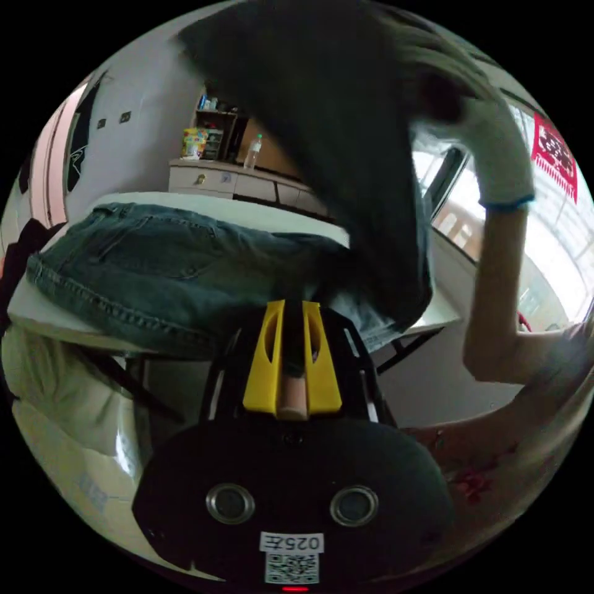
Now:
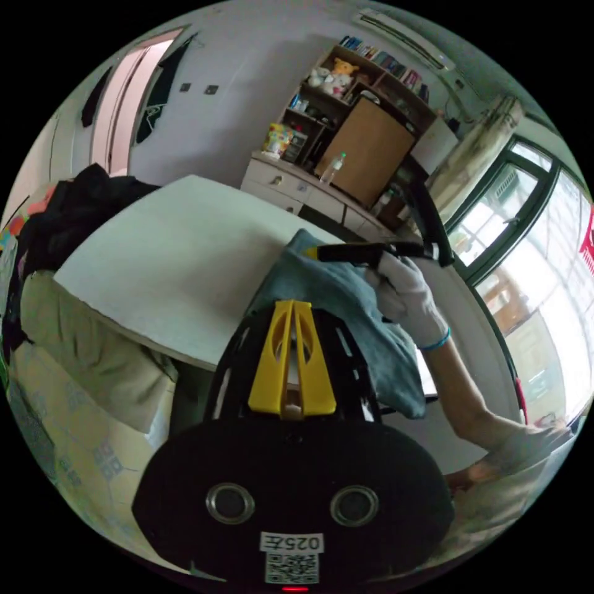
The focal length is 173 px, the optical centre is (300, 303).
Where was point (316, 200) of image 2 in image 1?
[244, 186]
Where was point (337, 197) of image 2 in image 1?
[264, 177]
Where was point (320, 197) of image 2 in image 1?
[247, 181]
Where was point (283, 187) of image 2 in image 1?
[208, 183]
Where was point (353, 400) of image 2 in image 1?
on the gripper
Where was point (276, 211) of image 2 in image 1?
[178, 195]
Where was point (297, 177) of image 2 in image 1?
[220, 170]
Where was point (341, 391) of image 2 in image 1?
on the gripper
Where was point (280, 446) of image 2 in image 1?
on the gripper
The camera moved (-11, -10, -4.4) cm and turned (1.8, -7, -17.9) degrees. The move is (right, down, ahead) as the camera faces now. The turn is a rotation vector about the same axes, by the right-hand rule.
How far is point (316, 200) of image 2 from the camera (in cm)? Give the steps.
Same point in image 1: (244, 186)
Lens distortion: too large to triangulate
Depth by eye ≈ 102.2 cm
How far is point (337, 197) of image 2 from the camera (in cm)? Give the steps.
Same point in image 1: (264, 177)
Lens distortion: too large to triangulate
Depth by eye ≈ 100.2 cm
